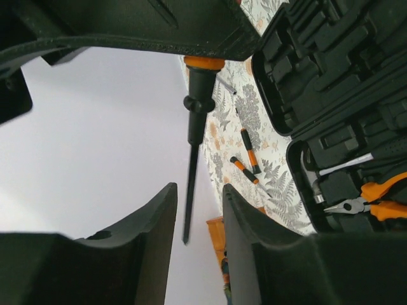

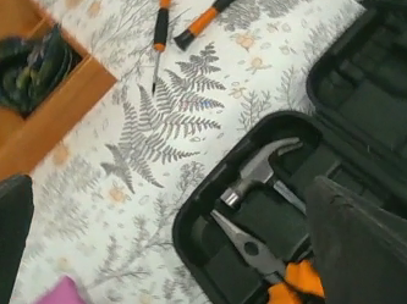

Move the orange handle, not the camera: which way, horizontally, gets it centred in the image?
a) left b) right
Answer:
a) left
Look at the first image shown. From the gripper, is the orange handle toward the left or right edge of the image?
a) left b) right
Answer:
b) right
